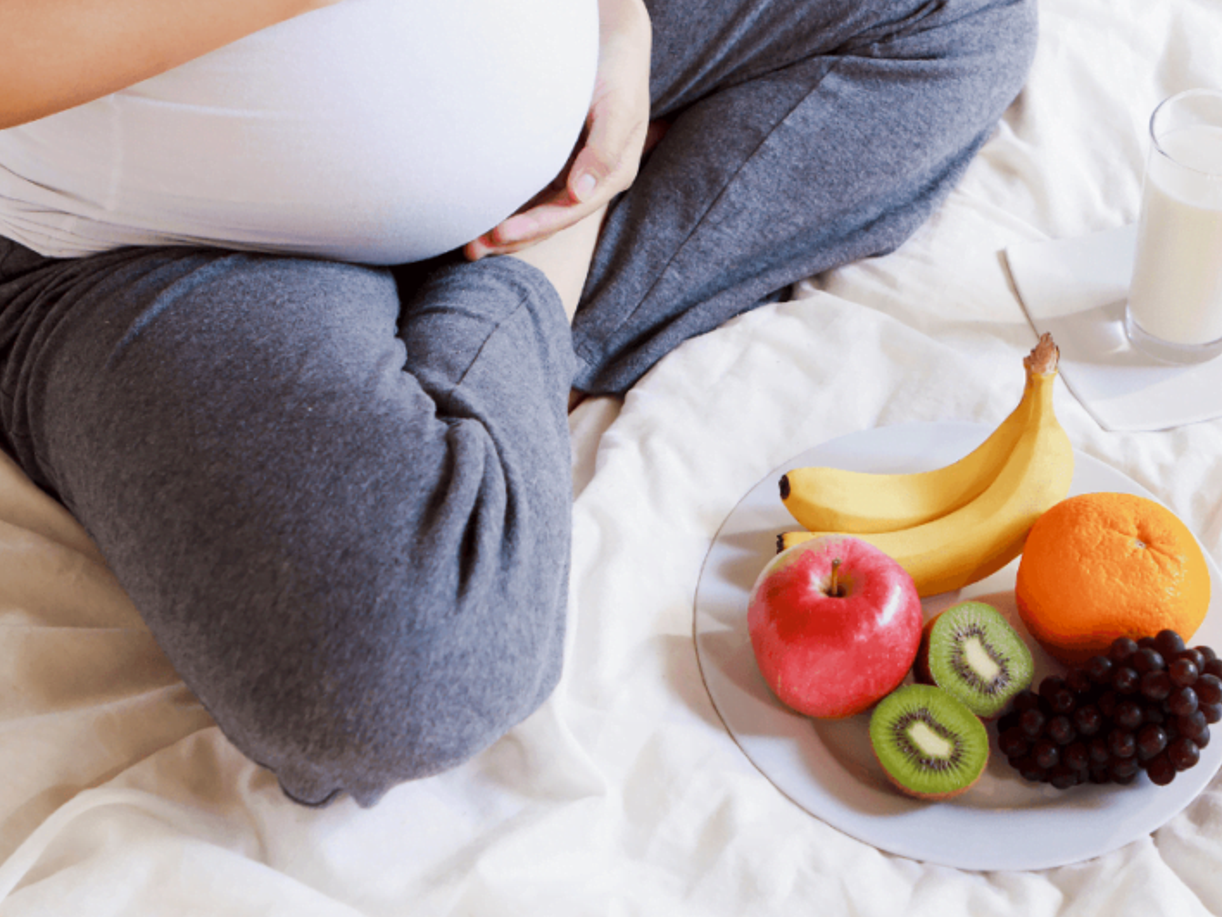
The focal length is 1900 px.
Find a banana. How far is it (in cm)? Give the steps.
Pixel: (993, 506)
Endpoints: (913, 577), (1058, 425)
Size in pixels = √((1058 − 913)² + (577 − 425)²) = 210 px
Physical size ≈ 9.0 cm
Distance from the camera = focal length × physical size ÷ size in pixels = 1900 × 9.0 ÷ 210 = 81.4 cm
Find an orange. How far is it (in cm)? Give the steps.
Pixel: (1108, 575)
Endpoints: (1014, 591), (1203, 560)
Size in pixels = √((1203 − 1014)² + (591 − 560)²) = 192 px
Physical size ≈ 7.7 cm
Distance from the camera = focal length × physical size ÷ size in pixels = 1900 × 7.7 ÷ 192 = 76.2 cm
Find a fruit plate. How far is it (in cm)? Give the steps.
Pixel: (850, 752)
Endpoints: (706, 560), (1157, 826)
Size in pixels = √((1157 − 706)² + (826 − 560)²) = 524 px
Physical size ≈ 21.1 cm
Distance from the camera = focal length × physical size ÷ size in pixels = 1900 × 21.1 ÷ 524 = 76.5 cm
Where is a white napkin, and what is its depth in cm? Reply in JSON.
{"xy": [1145, 382], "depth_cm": 91.9}
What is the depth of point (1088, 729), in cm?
73.2
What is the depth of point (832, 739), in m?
0.778
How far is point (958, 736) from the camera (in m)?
0.746
